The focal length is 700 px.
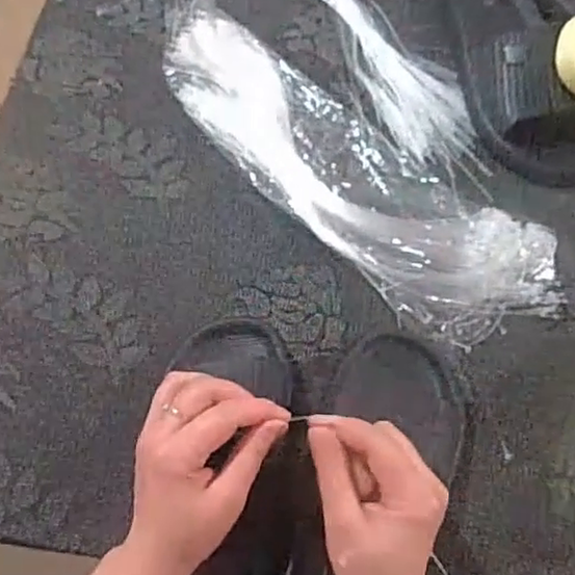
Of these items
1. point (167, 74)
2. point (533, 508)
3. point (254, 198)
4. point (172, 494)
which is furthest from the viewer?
point (167, 74)

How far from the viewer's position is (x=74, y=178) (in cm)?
63.7

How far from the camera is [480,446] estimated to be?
53.5 cm

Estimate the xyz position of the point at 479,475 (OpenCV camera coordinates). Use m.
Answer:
(0.142, 0.140, 0.522)

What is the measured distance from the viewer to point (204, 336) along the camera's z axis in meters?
0.529

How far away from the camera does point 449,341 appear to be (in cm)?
57.4

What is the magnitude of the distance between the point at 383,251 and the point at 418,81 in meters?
0.208

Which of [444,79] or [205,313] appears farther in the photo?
[444,79]

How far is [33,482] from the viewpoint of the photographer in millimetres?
481

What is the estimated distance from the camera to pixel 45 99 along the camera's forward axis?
67.8 cm

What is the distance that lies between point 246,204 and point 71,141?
180mm

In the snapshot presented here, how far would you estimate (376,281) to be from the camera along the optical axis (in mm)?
595

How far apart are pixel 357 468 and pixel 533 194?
35.2cm

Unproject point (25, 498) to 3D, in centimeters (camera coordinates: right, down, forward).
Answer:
(-18.5, 14.9, 47.5)

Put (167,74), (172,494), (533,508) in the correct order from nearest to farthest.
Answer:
1. (172,494)
2. (533,508)
3. (167,74)

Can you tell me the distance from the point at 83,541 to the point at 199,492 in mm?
120

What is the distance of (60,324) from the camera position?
55.5 cm

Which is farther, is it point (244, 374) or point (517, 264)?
point (517, 264)

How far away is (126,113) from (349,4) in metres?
0.269

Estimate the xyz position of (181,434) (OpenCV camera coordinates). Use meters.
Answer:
(-0.062, 0.085, 0.399)

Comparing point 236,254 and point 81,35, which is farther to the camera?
point 81,35

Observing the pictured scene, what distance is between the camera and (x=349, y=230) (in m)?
0.625

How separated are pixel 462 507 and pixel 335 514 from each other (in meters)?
0.137
